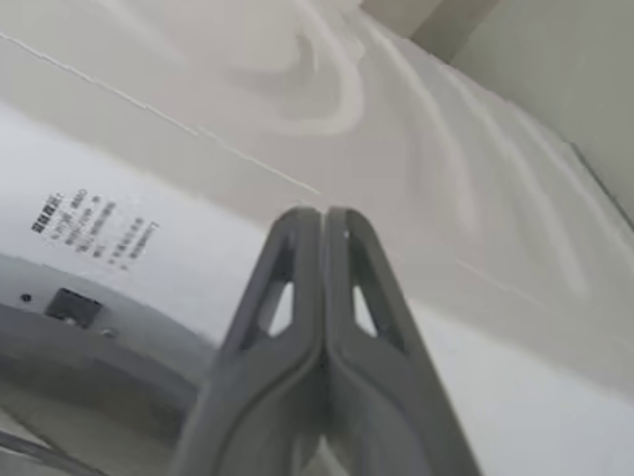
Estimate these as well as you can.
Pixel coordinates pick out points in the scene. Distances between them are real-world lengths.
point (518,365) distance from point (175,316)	14.7 centimetres
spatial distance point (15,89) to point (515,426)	26.2 centimetres
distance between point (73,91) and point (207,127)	6.1 centimetres
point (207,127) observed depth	33.2 centimetres
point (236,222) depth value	30.5 centimetres
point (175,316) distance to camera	33.1 centimetres
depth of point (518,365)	36.0 centimetres
